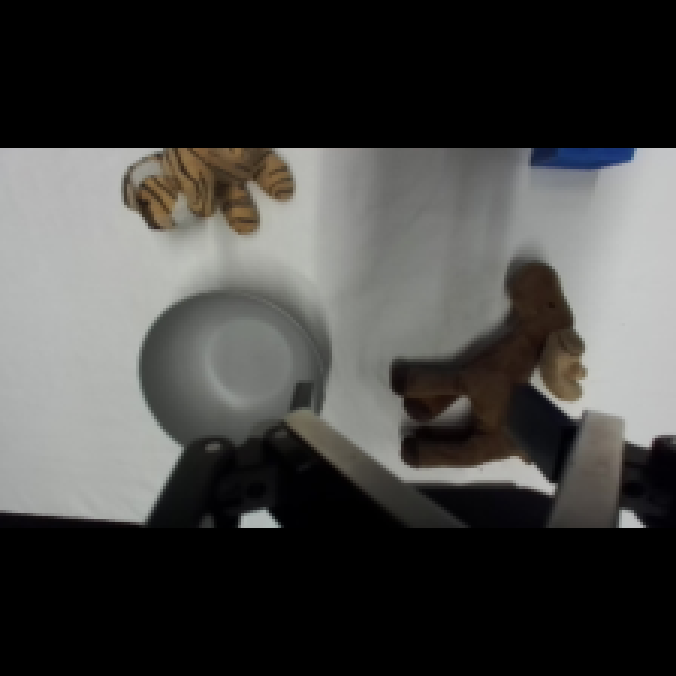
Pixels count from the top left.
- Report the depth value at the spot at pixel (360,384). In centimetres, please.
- About 39.1 cm from the camera.
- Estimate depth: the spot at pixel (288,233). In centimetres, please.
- Approximately 35.3 cm.
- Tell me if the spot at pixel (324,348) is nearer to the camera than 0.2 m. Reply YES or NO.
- NO
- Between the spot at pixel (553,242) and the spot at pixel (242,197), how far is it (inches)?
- The distance is about 11.4 in.
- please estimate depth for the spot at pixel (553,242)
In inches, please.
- I'd say 13.3 in.
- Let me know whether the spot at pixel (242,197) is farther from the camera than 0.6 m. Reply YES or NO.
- NO
